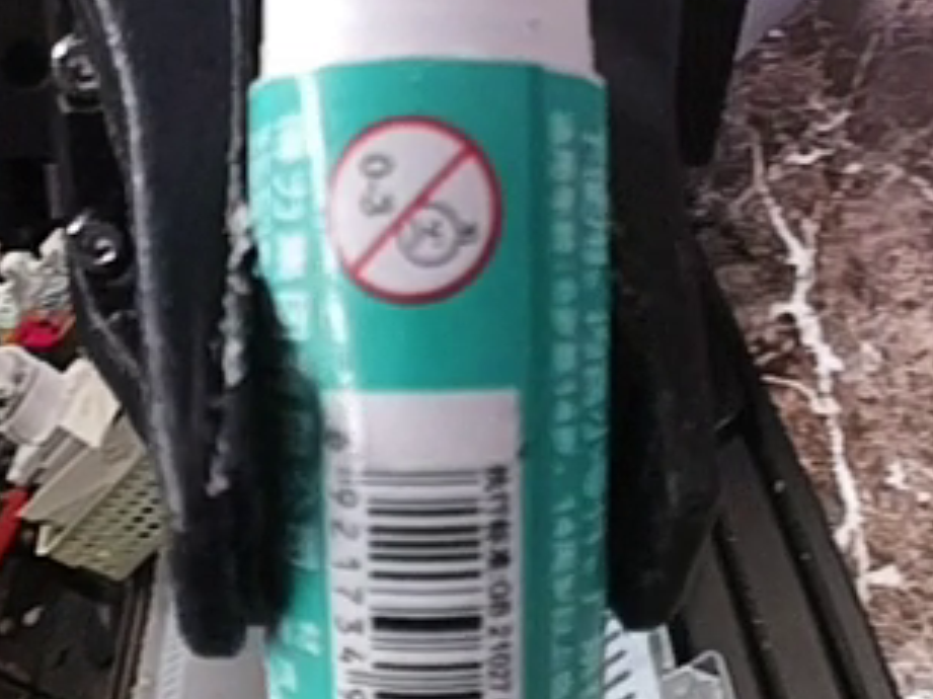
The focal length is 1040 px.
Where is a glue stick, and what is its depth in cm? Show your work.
Position in the image: (420, 445)
Endpoints: (281, 379), (606, 379)
Span in the image = 606 - 281 = 325 px
True span ~ 1.9 cm
Depth = focal length * true span / span in the image = 1040 * 1.9 / 325 = 6.1 cm
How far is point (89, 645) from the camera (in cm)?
286.8
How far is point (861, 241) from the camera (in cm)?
44.7
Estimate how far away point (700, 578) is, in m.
0.399
